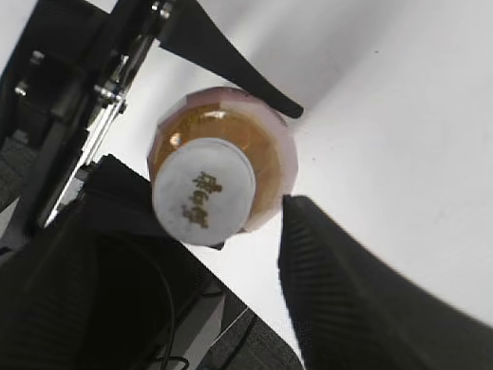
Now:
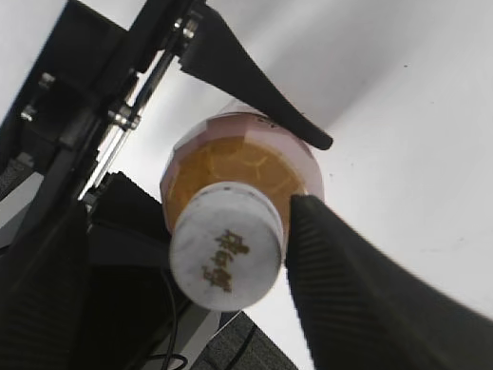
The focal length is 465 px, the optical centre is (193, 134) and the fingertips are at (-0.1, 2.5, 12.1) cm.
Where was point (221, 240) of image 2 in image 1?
[197, 181]
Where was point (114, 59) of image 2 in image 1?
[98, 39]
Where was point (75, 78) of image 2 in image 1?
[63, 54]
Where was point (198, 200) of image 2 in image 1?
[177, 151]
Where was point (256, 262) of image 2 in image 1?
[229, 199]
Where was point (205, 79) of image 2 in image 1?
[182, 54]
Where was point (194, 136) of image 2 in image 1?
[175, 111]
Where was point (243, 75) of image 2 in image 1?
[216, 50]
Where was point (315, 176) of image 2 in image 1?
[287, 140]
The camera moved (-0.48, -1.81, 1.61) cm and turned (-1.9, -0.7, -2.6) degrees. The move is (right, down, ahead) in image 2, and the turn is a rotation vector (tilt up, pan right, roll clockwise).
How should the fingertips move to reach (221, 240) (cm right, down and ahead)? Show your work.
Same point in image 1: (197, 181)
Lens distortion: small
With the camera's turn undone = (197, 181) rotated by (1.9, 0.7, 2.6) degrees = (201, 166)
Disparity in y = 166 - 240 = -74 px
Pixels from centre = 166 - 134 = 32 px
Depth = (focal length × move down - pixels from centre × move ahead) / disparity = (465 × (-1.81) - 32 × 1.61) / (-74) = (-841.65 - 51.52) / (-74) = -893.17 / (-74) = 12.1 cm
Right of the camera = (x - centre x) × depth / focal length = (221 - 193) × 12.1 / 465 = 0.7 cm
Down from the camera = (y - centre y) × depth / focal length = (240 - 134) × 12.1 / 465 = 2.8 cm
Offset = (right, down, depth) - fingertips = (0.7, 2.8, 12.1) - (-0.1, 2.5, 12.1) = (0.8, 0.3, 0.0) cm
If I closed now, would that point be between the fingertips? yes
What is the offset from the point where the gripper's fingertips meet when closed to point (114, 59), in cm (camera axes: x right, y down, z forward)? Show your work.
Same point in image 1: (98, 39)
Lens distortion: small
With the camera's turn undone = (98, 39) rotated by (1.9, 0.7, 2.6) degrees = (108, 19)
Disparity in y = 19 - 59 = -40 px
Pixels from centre = 19 - 134 = -115 px
Depth = (focal length × move down - pixels from centre × move ahead) / disparity = (465 × (-1.81) - (-115) × 1.61) / (-40) = (-841.65 - (-185.15)) / (-40) = -656.5 / (-40) = 16.4 cm
Right of the camera = (x - centre x) × depth / focal length = (114 - 193) × 16.4 / 465 = -2.8 cm
Down from the camera = (y - centre y) × depth / focal length = (59 - 134) × 16.4 / 465 = -2.6 cm
Offset = (right, down, depth) - fingertips = (-2.8, -2.6, 16.4) - (-0.1, 2.5, 12.1) = (-2.7, -5.1, 4.3) cm
If I closed now, would that point be between the fingertips? no
